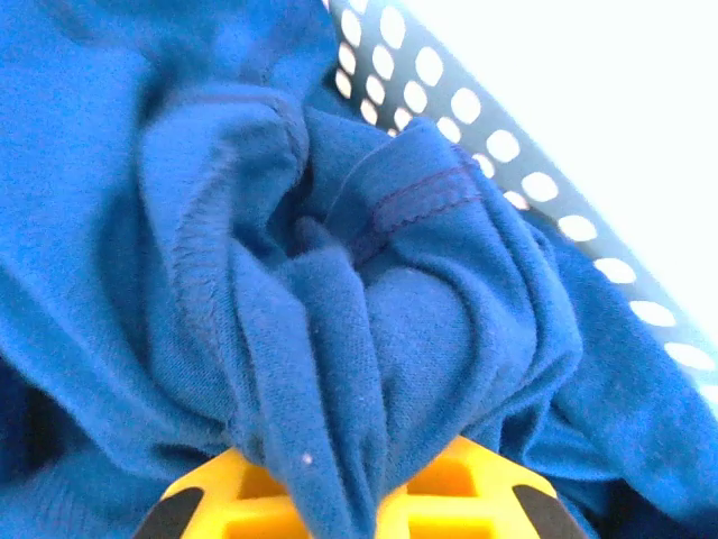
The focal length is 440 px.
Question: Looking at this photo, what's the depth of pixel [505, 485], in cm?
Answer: 6.2 cm

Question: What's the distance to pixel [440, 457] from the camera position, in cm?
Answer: 7.1 cm

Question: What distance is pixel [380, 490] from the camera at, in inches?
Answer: 2.2 in

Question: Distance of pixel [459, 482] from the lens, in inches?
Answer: 2.7 in

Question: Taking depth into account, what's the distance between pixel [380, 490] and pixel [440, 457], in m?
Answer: 0.017 m

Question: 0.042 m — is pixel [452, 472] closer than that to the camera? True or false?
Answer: false

